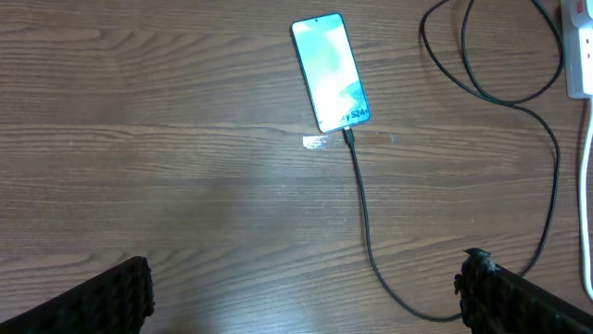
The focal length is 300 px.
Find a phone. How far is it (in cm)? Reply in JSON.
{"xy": [321, 43], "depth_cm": 41.4}
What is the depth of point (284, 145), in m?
0.410
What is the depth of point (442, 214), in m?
0.441
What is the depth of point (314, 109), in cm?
41.2
